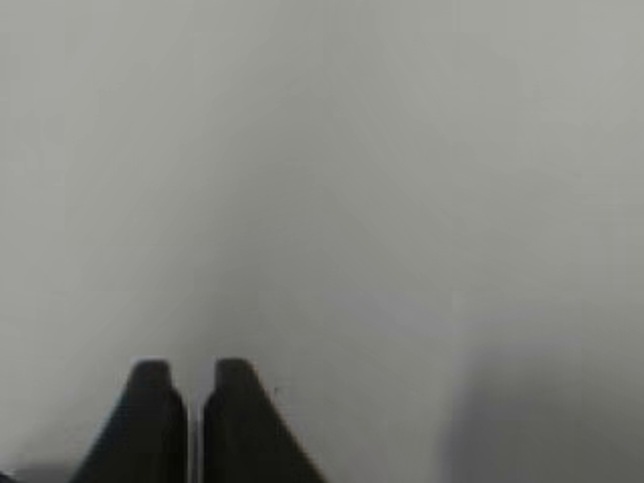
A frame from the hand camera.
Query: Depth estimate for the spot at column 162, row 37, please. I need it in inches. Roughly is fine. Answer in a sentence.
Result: Relative to the camera, the spot at column 162, row 37 sits at a depth of 9 inches.
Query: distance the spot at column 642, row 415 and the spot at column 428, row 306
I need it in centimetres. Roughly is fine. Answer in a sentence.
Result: The straight-line distance between the spot at column 642, row 415 and the spot at column 428, row 306 is 4 centimetres.
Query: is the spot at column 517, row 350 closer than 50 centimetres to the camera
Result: Yes
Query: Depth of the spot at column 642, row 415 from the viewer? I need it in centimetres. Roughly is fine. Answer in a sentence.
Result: The distance from the camera to the spot at column 642, row 415 is 18 centimetres.
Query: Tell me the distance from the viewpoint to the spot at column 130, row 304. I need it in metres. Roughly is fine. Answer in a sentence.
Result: The spot at column 130, row 304 lies at roughly 0.22 metres from the camera.
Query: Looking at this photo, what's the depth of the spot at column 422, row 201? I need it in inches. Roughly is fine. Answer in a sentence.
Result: Seen from the camera, the spot at column 422, row 201 lies at a depth of 8 inches.
